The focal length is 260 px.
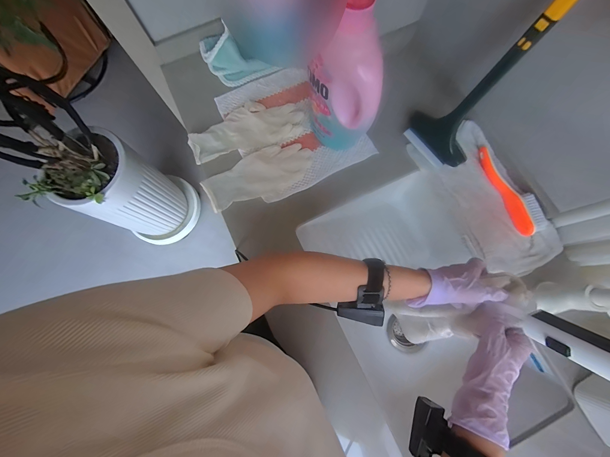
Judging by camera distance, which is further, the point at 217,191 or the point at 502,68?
the point at 217,191

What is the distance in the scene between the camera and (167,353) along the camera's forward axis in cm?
15.8

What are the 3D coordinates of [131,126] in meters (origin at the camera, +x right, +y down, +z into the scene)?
(-1.174, -0.691, 1.734)

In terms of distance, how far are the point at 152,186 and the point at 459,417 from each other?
1.11 m

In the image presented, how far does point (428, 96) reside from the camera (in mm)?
584

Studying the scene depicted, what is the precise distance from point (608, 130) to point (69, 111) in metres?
1.27

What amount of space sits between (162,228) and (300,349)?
40.22 inches

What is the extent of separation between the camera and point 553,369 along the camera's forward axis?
487 mm

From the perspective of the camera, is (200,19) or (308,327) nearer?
(308,327)

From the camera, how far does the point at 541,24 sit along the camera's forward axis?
1.120 ft

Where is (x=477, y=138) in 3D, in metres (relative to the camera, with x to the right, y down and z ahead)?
(0.365, -0.191, 0.546)

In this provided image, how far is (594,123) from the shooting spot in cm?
40.7

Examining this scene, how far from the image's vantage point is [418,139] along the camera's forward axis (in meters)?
0.55

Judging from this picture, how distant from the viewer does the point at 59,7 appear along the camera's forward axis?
102.7 centimetres

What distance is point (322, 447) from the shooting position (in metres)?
0.22

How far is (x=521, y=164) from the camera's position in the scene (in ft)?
1.69

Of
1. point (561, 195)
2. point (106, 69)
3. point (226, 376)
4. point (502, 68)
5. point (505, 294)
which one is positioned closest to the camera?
point (226, 376)

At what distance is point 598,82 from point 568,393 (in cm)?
51.7

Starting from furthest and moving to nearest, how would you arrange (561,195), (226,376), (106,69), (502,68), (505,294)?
(106,69)
(561,195)
(502,68)
(505,294)
(226,376)

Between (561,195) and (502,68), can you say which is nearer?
(502,68)

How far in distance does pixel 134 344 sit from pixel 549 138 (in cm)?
66.3

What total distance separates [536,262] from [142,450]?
642mm

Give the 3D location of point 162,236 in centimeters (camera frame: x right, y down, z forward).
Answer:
(-70.6, 4.1, 127.2)
